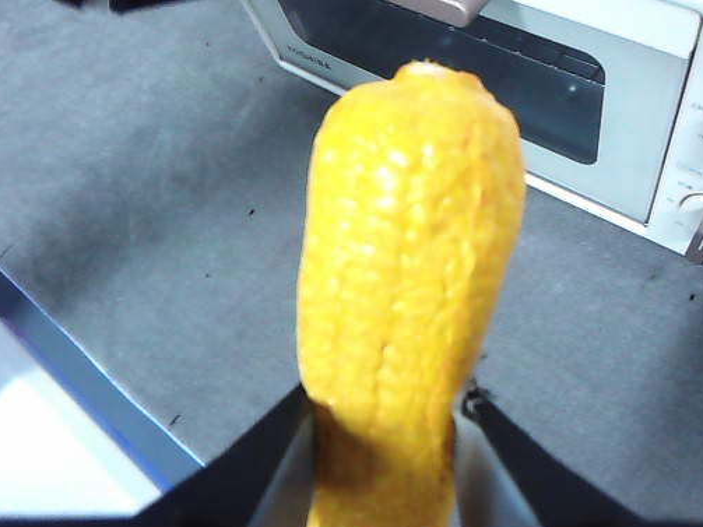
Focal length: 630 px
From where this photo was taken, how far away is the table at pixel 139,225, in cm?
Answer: 50.4 cm.
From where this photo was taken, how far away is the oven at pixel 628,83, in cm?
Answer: 26.7 cm.
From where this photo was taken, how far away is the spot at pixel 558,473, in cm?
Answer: 9.2 cm.
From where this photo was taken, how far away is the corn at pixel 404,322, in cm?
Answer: 10.3 cm.
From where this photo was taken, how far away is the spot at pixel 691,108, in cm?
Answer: 25.4 cm.
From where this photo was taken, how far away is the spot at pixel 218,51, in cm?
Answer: 56.2 cm.
